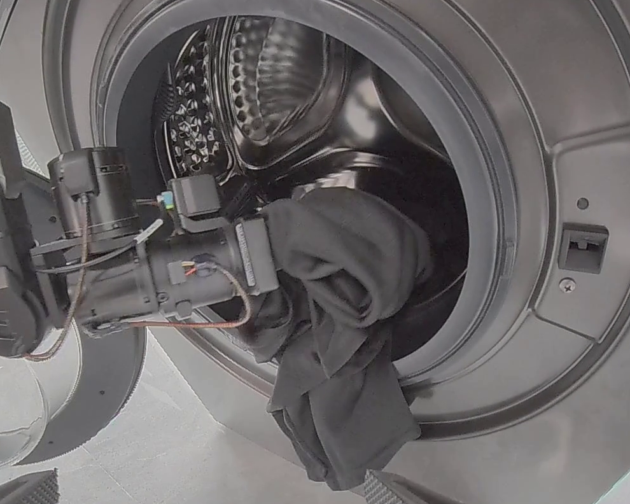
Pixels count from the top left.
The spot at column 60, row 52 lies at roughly 19.0 centimeters from the camera.
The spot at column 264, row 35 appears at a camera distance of 43.7 centimeters.
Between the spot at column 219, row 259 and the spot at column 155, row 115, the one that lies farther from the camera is the spot at column 155, row 115.
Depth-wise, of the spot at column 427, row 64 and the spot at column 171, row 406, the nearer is the spot at column 427, row 64.
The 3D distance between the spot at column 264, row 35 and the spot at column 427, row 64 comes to 39.9 centimeters.
